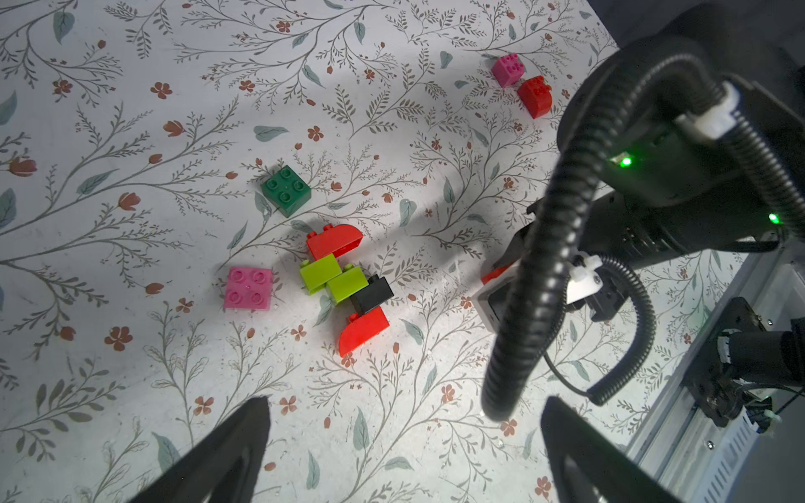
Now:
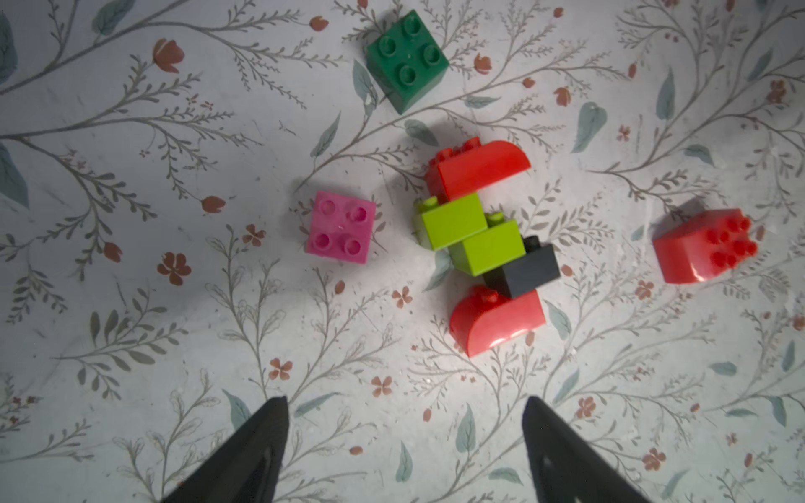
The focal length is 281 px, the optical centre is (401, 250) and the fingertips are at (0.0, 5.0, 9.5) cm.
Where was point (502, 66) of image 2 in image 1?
[348, 186]
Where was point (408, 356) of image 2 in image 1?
[307, 376]
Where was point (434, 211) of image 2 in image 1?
[307, 267]
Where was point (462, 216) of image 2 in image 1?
[325, 268]
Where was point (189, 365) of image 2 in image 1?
[123, 416]
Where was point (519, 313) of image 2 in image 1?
[371, 323]
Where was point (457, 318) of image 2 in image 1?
[337, 338]
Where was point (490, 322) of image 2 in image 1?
[352, 332]
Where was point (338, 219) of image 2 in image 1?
[246, 282]
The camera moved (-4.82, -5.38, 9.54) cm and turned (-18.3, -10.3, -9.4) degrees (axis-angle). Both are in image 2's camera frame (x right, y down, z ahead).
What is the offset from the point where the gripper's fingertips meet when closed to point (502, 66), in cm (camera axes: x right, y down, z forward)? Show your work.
In image 1: (348, 186)
Lens distortion: small
Corrected for the turn = (348, 186) rotated by (18.3, 10.3, 9.4) degrees = (416, 77)
Parallax in x = 416 - 502 = -86 px
Pixels from centre = 416 - 401 = 15 px
Depth = (focal length * move right - pixels from centre * move ahead) / parallax = (281 * (-4.82) - 15 * 9.54) / (-86) = (-1354.42 - 143.1) / (-86) = -1497.52 / (-86) = 17.4 cm
Right of the camera ≈ 6.3 cm
Down from the camera ≈ -10.7 cm
Offset = (right, down, depth) - fingertips = (6.3, -10.7, 17.4) - (0.0, 5.0, 9.5) = (6.3, -15.7, 7.9) cm
Would the fingertips close on that exact spot? no
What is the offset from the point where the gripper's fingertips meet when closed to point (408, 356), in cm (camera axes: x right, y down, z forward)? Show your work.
In image 1: (307, 376)
Lens distortion: small
Corrected for the turn = (307, 376) rotated by (18.3, 10.3, 9.4) degrees = (356, 265)
Parallax in y = 265 - 356 = -91 px
Pixels from centre = 265 - 250 = 15 px
Depth = (focal length * move down - pixels from centre * move ahead) / parallax = (281 * (-5.38) - 15 * 9.54) / (-91) = (-1511.78 - 143.1) / (-91) = -1654.88 / (-91) = 18.2 cm
Right of the camera ≈ 0.4 cm
Down from the camera ≈ 6.4 cm
Offset = (right, down, depth) - fingertips = (0.4, 6.4, 18.2) - (0.0, 5.0, 9.5) = (0.4, 1.4, 8.7) cm
Would the fingertips close on that exact spot? no
